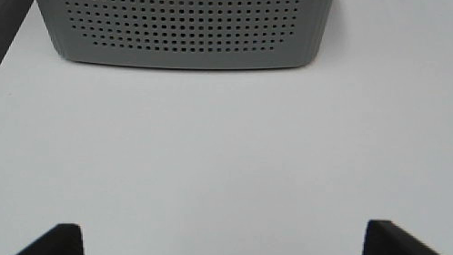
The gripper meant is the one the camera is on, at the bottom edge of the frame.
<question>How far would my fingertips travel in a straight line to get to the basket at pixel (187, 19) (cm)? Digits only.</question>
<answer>39.7</answer>
